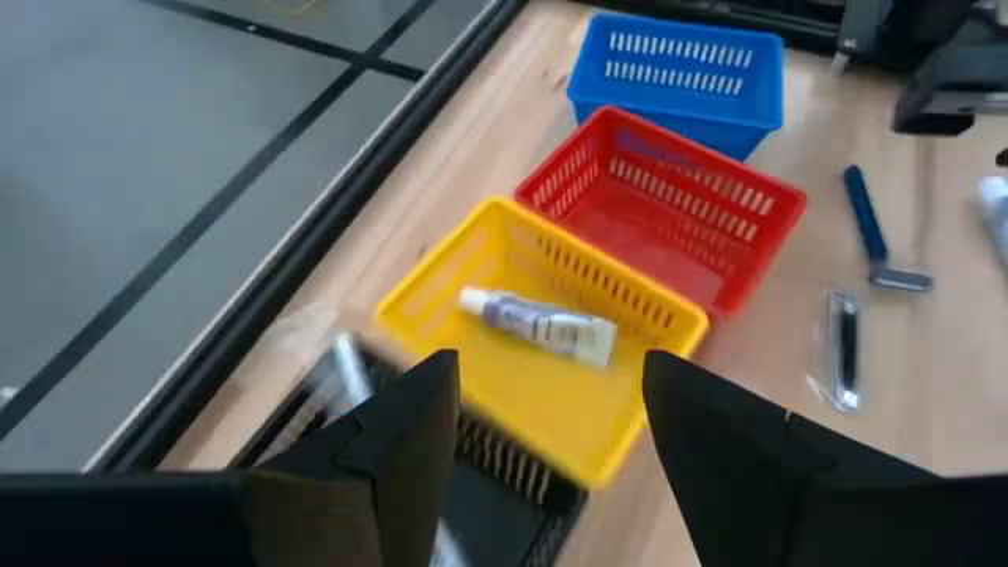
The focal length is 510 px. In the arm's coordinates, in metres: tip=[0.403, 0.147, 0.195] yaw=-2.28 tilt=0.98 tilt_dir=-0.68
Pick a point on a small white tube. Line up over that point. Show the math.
Small white tube: at (572, 333)
Spot straight below the gripper: (547, 533)
Offset right in the picture ≈ 0.020 m
Offset up in the picture ≈ 0.111 m
Picture right, in the arm's axes = (cos(yaw), sin(yaw)) = (cos(-2.28), sin(-2.28)) = (-0.651, -0.759)
Picture up, in the arm's axes = (-sin(yaw), cos(yaw)) = (0.759, -0.651)
Move = offset right × picture right + offset up × picture up = 0.020 × (-0.651, -0.759) + 0.111 × (0.759, -0.651) = (0.071, -0.087) m
Goal = tip + move = (0.403, 0.147) + (0.071, -0.087) = (0.474, 0.060) m
Distance to move = √(0.071² + (-0.087)²) = 0.112 m
Already lined up (within 0.02 m)? 0.112 ≥ 0.02, so no
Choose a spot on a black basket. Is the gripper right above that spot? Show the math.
Black basket: at (512, 506)
Spot straight below the gripper: (547, 533)
Offset right in the picture ≈ -0.017 m
Offset up in the picture ≈ 0.018 m
Picture right, in the arm's axes = (cos(yaw), sin(yaw)) = (cos(-2.28), sin(-2.28)) = (-0.651, -0.759)
Picture up, in the arm's axes = (-sin(yaw), cos(yaw)) = (0.759, -0.651)
Move = offset right × picture right + offset up × picture up = -0.017 × (-0.651, -0.759) + 0.018 × (0.759, -0.651) = (0.025, 0.001) m
Goal = tip + move = (0.403, 0.147) + (0.025, 0.001) = (0.428, 0.148) m
Distance to move = √(0.025² + 0.001²) = 0.025 m
Lined up (within 0.02 m)? 0.025 ≥ 0.02, so no
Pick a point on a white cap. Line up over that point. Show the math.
White cap: at (474, 298)
Spot straight below the gripper: (547, 533)
Offset right in the picture ≈ -0.040 m
Offset up in the picture ≈ 0.139 m
Picture right, in the arm's axes = (cos(yaw), sin(yaw)) = (cos(-2.28), sin(-2.28)) = (-0.651, -0.759)
Picture up, in the arm's axes = (-sin(yaw), cos(yaw)) = (0.759, -0.651)
Move = offset right × picture right + offset up × picture up = -0.040 × (-0.651, -0.759) + 0.139 × (0.759, -0.651) = (0.132, -0.060) m
Goal = tip + move = (0.403, 0.147) + (0.132, -0.060) = (0.535, 0.087) m
Distance to move = √(0.132² + (-0.060)²) = 0.145 m
Already lined up (within 0.02 m)? 0.145 ≥ 0.02, so no
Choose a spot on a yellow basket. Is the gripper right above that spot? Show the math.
Yellow basket: at (564, 403)
Spot straight below the gripper: (547, 533)
Offset right in the picture ≈ 0.014 m
Offset up in the picture ≈ 0.076 m
Picture right, in the arm's axes = (cos(yaw), sin(yaw)) = (cos(-2.28), sin(-2.28)) = (-0.651, -0.759)
Picture up, in the arm's axes = (-sin(yaw), cos(yaw)) = (0.759, -0.651)
Move = offset right × picture right + offset up × picture up = 0.014 × (-0.651, -0.759) + 0.076 × (0.759, -0.651) = (0.049, -0.060) m
Goal = tip + move = (0.403, 0.147) + (0.049, -0.060) = (0.452, 0.087) m
Distance to move = √(0.049² + (-0.060)²) = 0.077 m
Lined up (within 0.02 m)? 0.077 ≥ 0.02, so no
